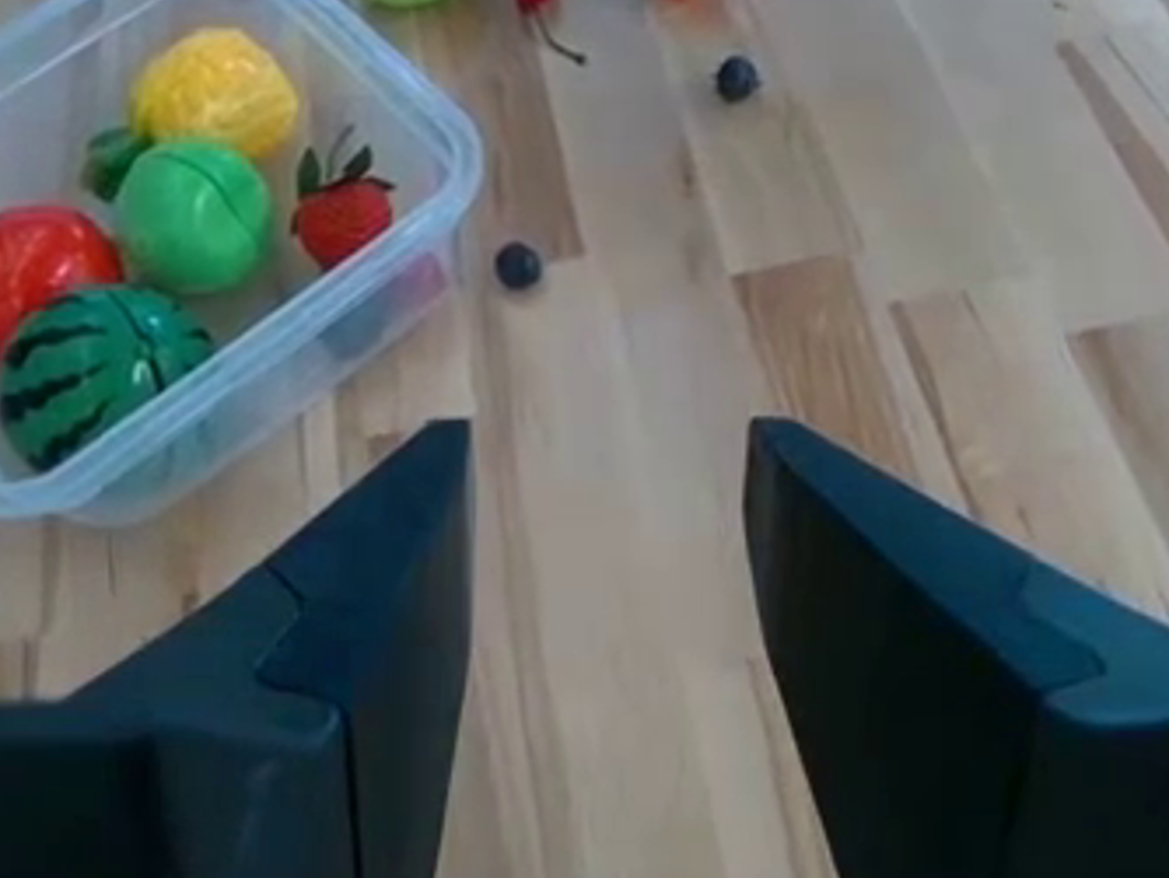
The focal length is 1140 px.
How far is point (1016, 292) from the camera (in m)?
0.354
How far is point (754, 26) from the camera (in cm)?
43.0
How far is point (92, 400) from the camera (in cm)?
30.7
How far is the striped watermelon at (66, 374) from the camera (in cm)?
30.8
